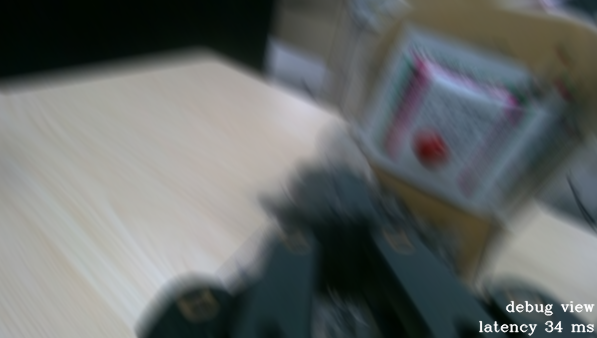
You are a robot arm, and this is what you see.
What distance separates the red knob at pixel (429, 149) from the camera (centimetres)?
In camera coordinates, the red knob at pixel (429, 149) has a depth of 16.7 cm.
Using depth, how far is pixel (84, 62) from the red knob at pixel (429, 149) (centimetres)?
The distance from pixel (84, 62) to the red knob at pixel (429, 149) is 101.4 cm.
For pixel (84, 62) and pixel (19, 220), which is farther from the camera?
Of pixel (84, 62) and pixel (19, 220), the one farther from the camera is pixel (84, 62).
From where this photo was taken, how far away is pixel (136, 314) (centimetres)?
From the lens, pixel (136, 314) is about 20.4 cm away.
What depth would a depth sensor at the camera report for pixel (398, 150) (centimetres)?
By my estimate, pixel (398, 150) is 19.1 cm from the camera.
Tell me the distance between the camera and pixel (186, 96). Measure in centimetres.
The camera sees pixel (186, 96) at a depth of 45.9 cm.
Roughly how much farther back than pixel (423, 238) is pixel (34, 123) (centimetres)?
Subtracting the depth of pixel (423, 238) from that of pixel (34, 123) gives 12.3 cm.
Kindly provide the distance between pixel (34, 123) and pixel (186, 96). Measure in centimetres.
Pixel (34, 123) and pixel (186, 96) sit about 18.3 cm from each other.
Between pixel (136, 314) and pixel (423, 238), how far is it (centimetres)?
The real-world distance between pixel (423, 238) and pixel (136, 314) is approximately 20.7 cm.
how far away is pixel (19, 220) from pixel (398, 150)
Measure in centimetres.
Straight-line distance, pixel (398, 150) to pixel (19, 220): 29.8 cm.
